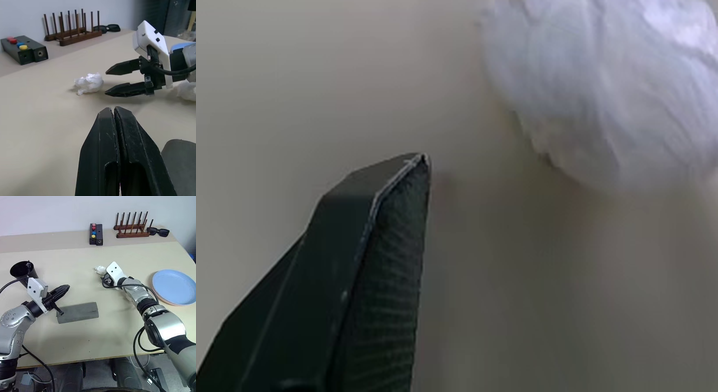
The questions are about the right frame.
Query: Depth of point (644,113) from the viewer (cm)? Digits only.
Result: 10.0
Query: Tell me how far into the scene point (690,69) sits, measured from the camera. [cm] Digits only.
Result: 10.0
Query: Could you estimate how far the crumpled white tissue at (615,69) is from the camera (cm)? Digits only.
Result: 9.9
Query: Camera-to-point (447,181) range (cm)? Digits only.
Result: 11.5
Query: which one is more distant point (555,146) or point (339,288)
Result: point (555,146)
